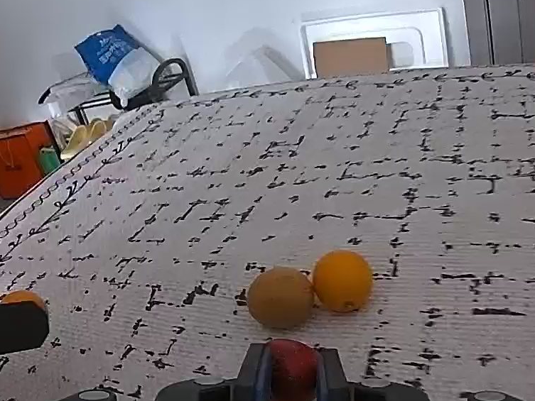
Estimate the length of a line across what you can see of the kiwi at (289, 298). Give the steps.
Real span: about 2.7 cm
Endpoints: (247, 298), (313, 298)
Span in the image = 313 - 247 = 66 px
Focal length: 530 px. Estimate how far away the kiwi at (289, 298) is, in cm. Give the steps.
Distance = focal length * real span / span in the image = 530 * 2.7 / 66 = 21.7 cm
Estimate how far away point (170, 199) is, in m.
0.337
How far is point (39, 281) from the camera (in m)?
0.283
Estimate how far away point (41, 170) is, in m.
2.200
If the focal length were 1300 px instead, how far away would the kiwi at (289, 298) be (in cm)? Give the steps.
Distance = focal length * real span / span in the image = 1300 * 2.7 / 66 = 53.2 cm
